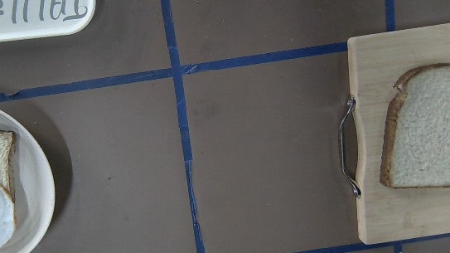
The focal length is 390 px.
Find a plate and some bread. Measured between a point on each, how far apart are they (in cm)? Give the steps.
Plate: pixel (32, 174), depth ≈ 43.3 cm
Bread: pixel (415, 151), depth ≈ 41.7 cm
Offset across the image ≈ 42.2 cm
Depth offset = 43.3 - 41.7 = 1.6 cm
Straight-line distance = sqrt(offset across the image^2 + depth offset^2) = sqrt(42.2^2 + 1.6^2) = 42.2 cm
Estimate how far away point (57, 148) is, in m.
0.434
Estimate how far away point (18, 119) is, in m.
0.428
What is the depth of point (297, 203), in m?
0.451
